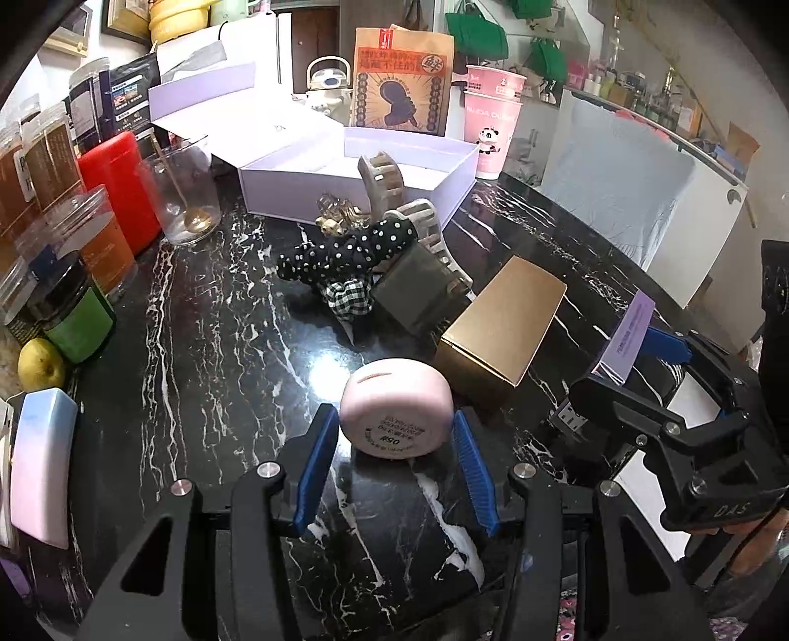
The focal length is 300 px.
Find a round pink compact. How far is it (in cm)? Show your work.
Pixel: (395, 406)
Edge pixels: (340, 408), (452, 408)
Apparent size = 452 - 340 = 112 px
Physical size ≈ 4.5 cm
Depth = focal length × physical size / apparent size = 300 × 4.5 / 112 = 12.1 cm
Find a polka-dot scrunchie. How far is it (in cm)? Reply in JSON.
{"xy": [335, 259], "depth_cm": 18.0}
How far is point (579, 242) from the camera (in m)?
0.301
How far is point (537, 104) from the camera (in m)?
1.591
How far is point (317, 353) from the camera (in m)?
0.185
